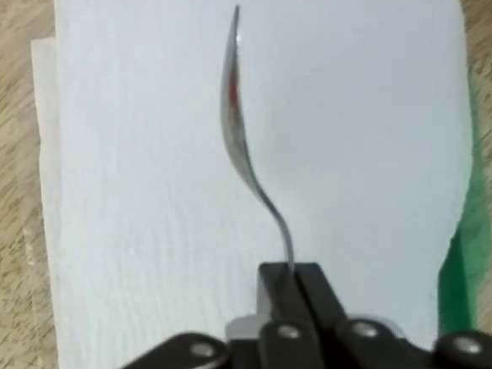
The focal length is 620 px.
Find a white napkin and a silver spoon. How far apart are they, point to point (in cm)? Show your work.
White napkin: pixel (161, 228), depth ≈ 24.1 cm
Silver spoon: pixel (232, 127), depth ≈ 24.0 cm
Gap in the image plane ≈ 4.8 cm
Depth gap = 24.1 − 24.0 = 0.1 cm
Straight-line distance = √(gap in the image plane² + depth gap²) = √(4.8² + 0.1²) = 4.8 cm
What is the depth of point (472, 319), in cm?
24.3
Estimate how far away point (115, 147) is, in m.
0.24
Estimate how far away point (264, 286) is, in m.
0.16
